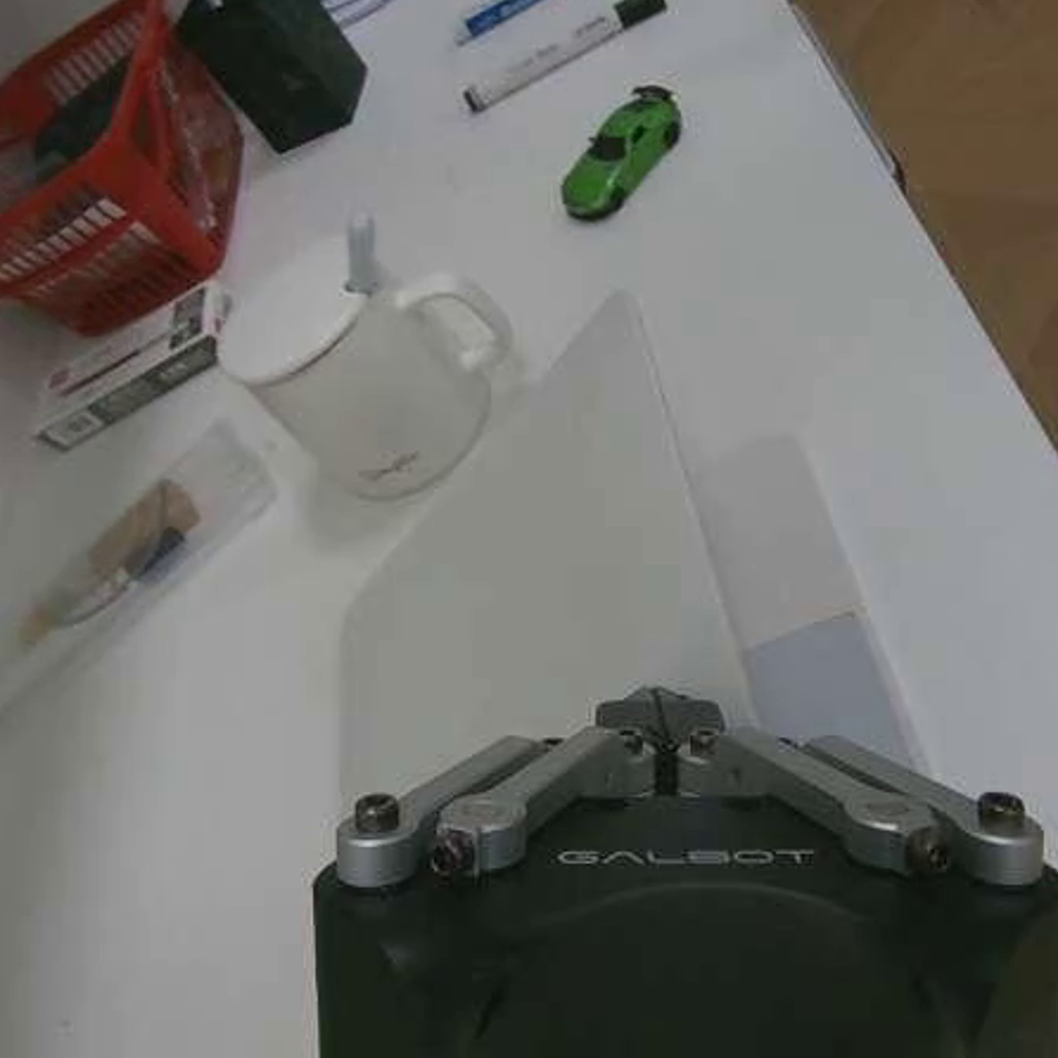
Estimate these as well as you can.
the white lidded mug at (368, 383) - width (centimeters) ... 11.7
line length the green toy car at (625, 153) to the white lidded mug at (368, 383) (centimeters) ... 19.7
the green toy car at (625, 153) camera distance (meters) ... 0.492
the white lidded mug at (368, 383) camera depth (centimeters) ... 39.9
